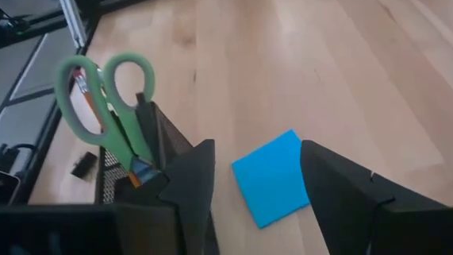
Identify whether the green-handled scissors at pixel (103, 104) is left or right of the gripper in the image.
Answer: Left
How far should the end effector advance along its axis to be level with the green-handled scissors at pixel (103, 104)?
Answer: Roughly 99 mm
